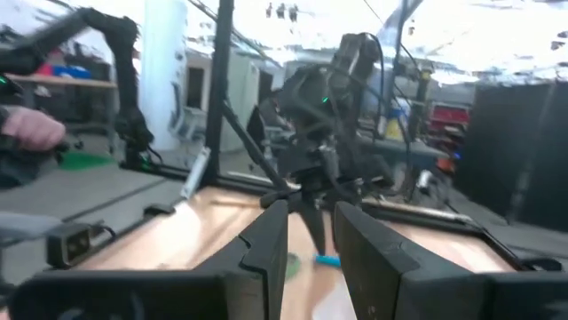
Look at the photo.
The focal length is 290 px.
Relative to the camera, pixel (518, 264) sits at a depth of 57 centimeters.
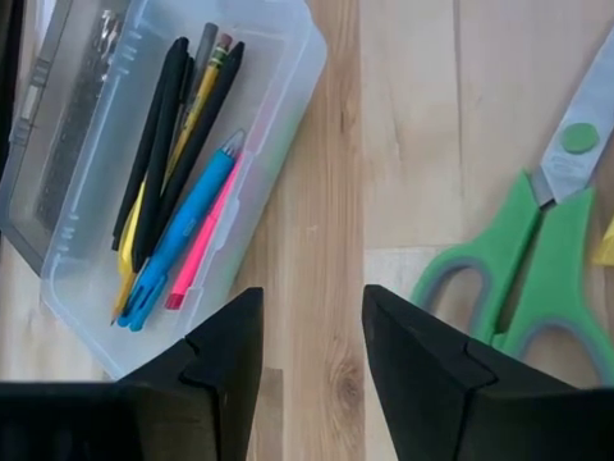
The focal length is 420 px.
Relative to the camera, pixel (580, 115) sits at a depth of 15 centimeters.
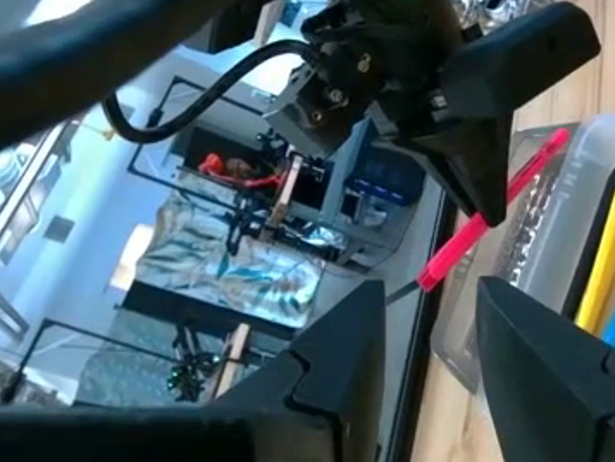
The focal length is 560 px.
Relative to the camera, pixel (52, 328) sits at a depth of 391 centimeters.
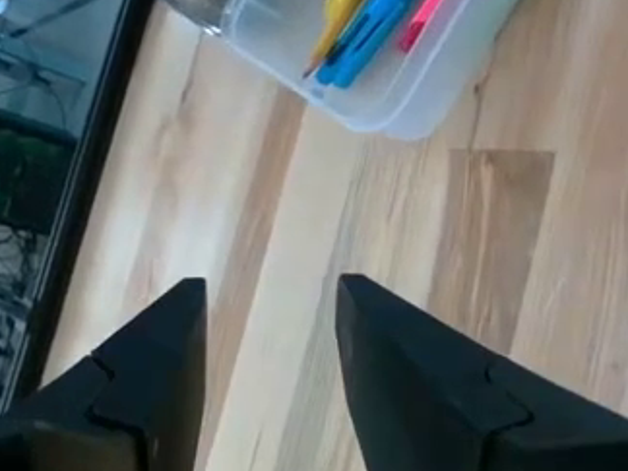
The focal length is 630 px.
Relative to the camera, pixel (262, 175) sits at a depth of 33 centimeters.
